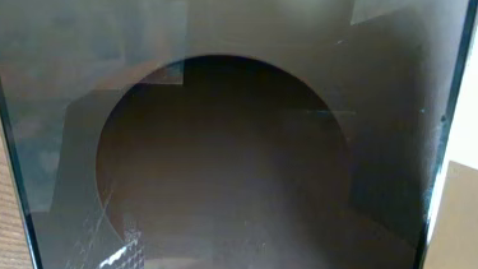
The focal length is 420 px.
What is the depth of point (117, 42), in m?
0.069
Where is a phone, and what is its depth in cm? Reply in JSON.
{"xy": [227, 66], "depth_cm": 7.1}
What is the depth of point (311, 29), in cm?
6.8
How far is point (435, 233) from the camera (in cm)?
85.3
